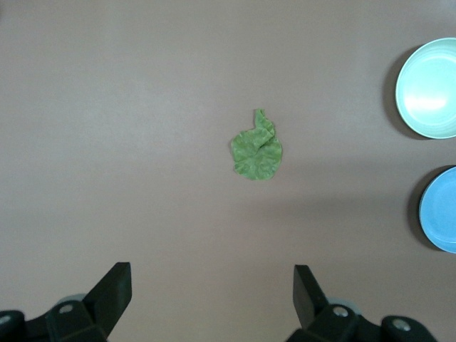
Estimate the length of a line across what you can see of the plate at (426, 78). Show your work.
True span ≈ 18.3 cm
Edge pixels: (425, 44), (425, 136)
Apparent span = 136 - 44 = 92 px
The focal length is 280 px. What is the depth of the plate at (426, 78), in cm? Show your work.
Distance from the camera = focal length * true span / apparent span = 280 * 18.3 / 92 = 55.7 cm
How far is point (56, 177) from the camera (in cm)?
60.7
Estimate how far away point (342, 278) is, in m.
0.635
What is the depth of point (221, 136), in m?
0.597
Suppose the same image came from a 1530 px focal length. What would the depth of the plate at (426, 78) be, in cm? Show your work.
Distance from the camera = focal length * true span / apparent span = 1530 * 18.3 / 92 = 304.3 cm
